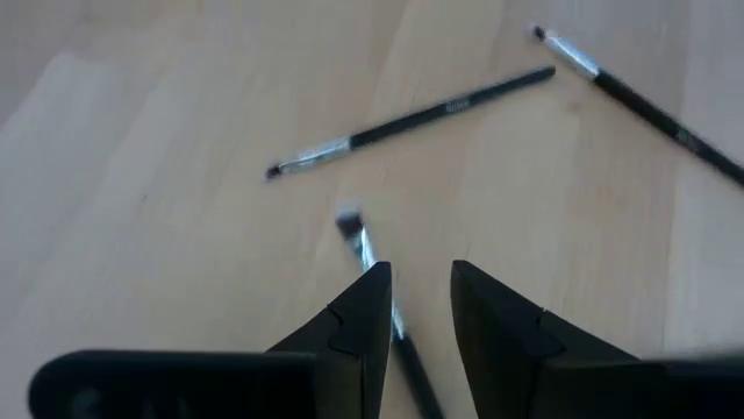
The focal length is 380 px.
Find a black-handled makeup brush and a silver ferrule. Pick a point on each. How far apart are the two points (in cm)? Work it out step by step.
Black-handled makeup brush: at (331, 150), depth ≈ 15.5 cm
Silver ferrule: at (585, 64), depth ≈ 17.3 cm
Difference across the image ≈ 12.3 cm
Depth difference = 17.3 - 15.5 = 1.8 cm
Distance = √(difference across the image² + depth difference²) = √(12.3² + 1.8²) = 12.4 cm
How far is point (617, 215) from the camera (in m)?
0.155
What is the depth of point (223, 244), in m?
0.142
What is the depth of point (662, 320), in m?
0.143
